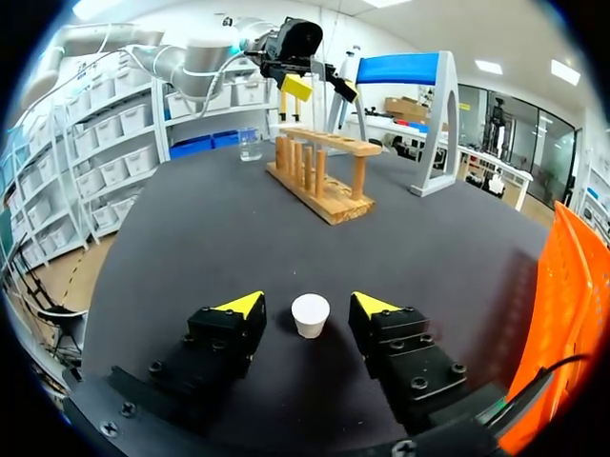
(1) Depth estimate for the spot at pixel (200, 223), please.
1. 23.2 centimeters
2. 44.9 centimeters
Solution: 1
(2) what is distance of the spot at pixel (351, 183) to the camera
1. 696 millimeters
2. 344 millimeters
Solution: 2
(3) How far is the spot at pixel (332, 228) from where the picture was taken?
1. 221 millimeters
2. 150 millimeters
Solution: 1
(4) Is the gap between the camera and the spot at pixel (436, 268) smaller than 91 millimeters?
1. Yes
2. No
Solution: 2
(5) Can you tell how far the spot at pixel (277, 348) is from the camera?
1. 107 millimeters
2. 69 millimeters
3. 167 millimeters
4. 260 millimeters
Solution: 1
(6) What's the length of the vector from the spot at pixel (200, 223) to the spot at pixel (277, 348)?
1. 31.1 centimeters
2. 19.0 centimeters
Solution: 2
